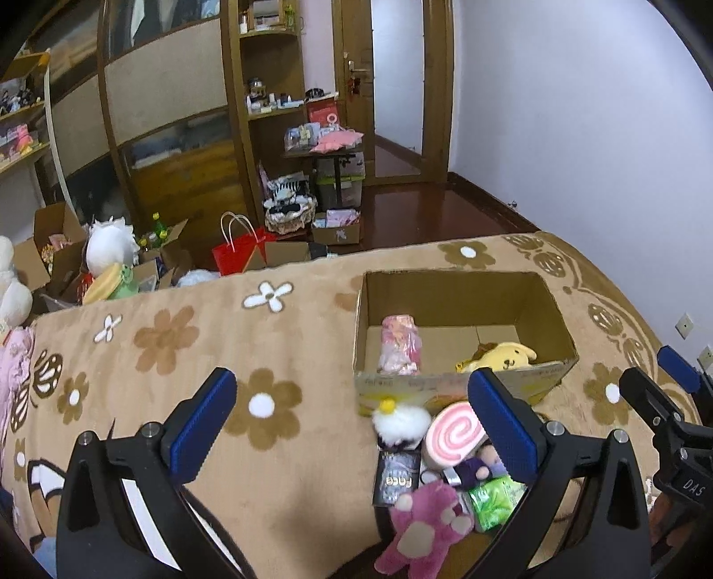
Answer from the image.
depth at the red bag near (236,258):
888 mm.
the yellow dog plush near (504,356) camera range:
299 mm.
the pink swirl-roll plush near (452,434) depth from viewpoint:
238 mm.
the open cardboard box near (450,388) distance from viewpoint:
244 mm.
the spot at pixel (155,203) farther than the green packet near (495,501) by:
997 mm.
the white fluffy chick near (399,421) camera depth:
254 mm.
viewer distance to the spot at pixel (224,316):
447 mm.
